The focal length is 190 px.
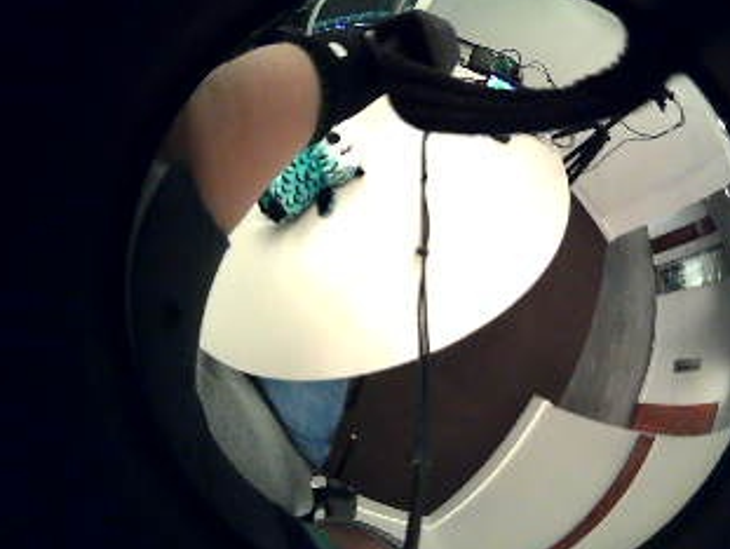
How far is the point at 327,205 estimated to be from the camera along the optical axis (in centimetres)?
24.0

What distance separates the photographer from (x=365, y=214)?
0.755ft

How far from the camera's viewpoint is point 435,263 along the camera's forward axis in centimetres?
20.5

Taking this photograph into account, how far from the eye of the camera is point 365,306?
0.200m

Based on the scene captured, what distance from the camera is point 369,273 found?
207mm

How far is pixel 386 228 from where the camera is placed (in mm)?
218

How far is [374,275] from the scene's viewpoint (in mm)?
206

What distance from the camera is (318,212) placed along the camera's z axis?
24.3 cm
